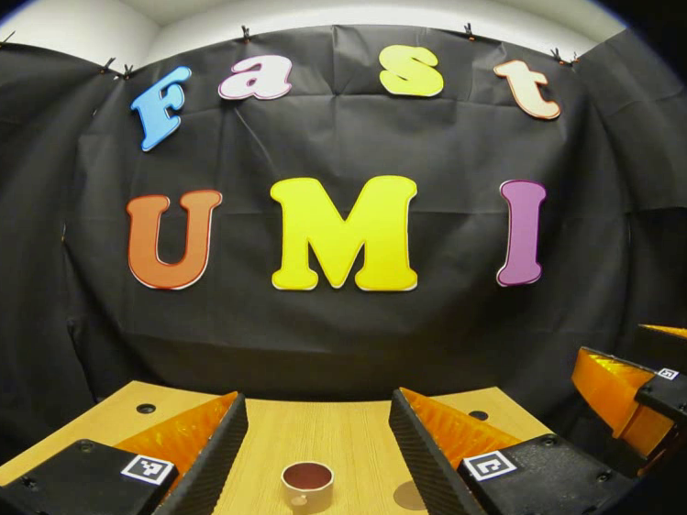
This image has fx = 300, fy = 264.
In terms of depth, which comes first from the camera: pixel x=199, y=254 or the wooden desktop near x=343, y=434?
The wooden desktop near x=343, y=434 is in front.
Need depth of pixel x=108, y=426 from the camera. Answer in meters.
Somewhere near 0.342 m.
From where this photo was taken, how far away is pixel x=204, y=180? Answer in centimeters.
Depth: 66.8 cm.
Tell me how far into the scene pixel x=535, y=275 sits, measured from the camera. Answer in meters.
Close to 0.620 m.
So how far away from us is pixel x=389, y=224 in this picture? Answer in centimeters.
64.0 cm or so.
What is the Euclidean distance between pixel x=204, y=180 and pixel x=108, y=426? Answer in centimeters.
They're about 71.0 cm apart.
